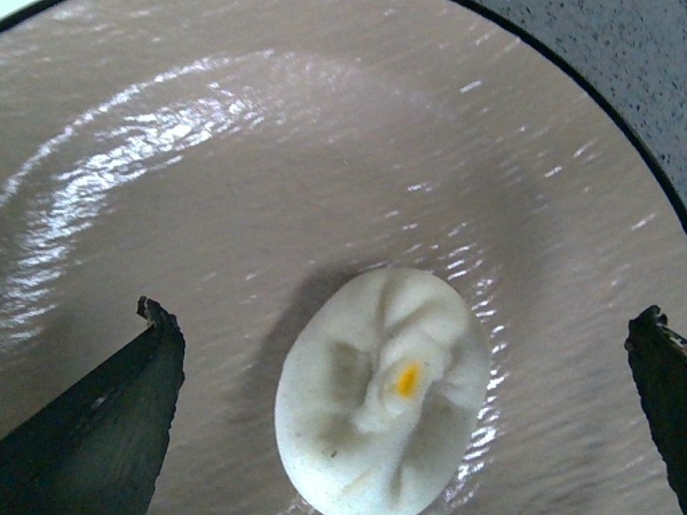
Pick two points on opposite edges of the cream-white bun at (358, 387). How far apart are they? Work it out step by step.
True size ~ 4.7 cm
Edges: (286, 360), (470, 429)
Apparent size = sqrt((470 - 286)**2 + (429 - 360)**2) = 197 px
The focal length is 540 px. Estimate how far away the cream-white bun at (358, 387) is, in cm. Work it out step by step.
Depth = focal length * true size / apparent size = 540 * 4.7 / 197 = 12.9 cm
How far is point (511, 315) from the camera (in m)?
0.148
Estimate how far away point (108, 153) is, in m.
0.143
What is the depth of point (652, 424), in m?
0.092
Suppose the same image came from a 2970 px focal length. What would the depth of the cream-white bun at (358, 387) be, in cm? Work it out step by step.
Depth = focal length * true size / apparent size = 2970 * 4.7 / 197 = 70.9 cm
